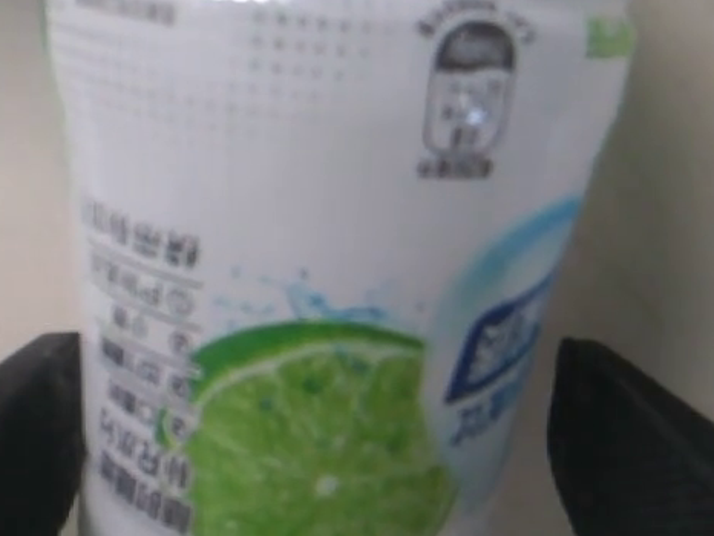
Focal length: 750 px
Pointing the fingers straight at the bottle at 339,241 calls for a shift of 0.0 cm to the right and 4.3 cm up.
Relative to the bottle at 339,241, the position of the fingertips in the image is lower.
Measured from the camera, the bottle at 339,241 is 6.9 cm away.
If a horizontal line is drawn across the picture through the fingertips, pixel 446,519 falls below it.
